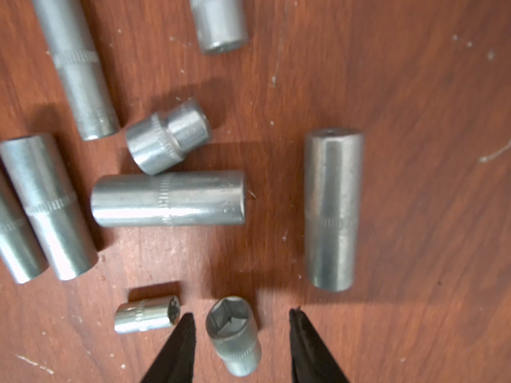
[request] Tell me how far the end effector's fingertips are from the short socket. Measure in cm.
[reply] 0.9 centimetres
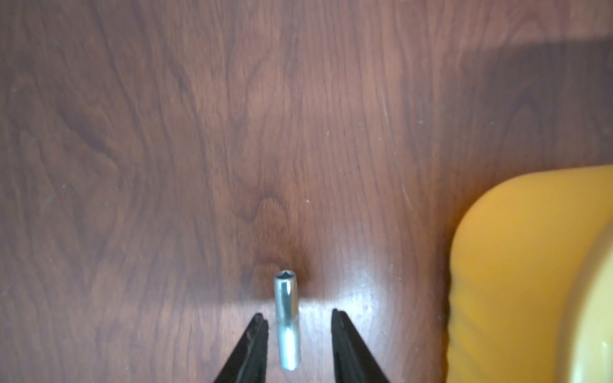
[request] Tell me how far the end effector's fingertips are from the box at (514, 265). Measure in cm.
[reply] 8.1 centimetres
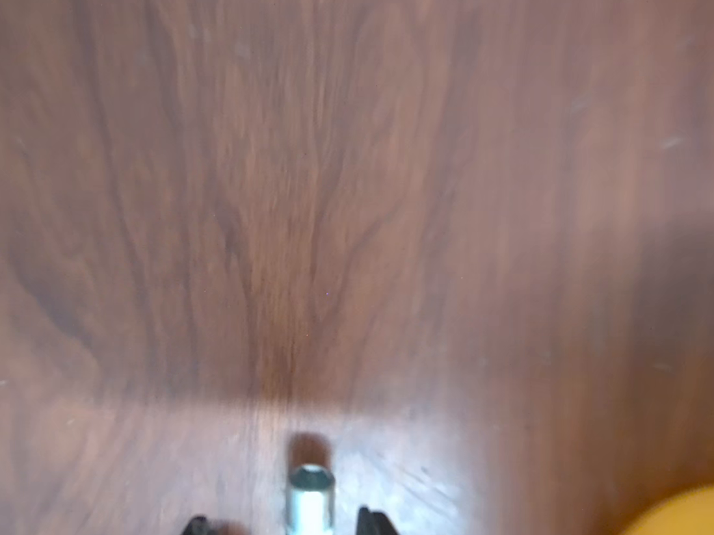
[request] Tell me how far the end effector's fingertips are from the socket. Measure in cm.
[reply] 3.6 centimetres
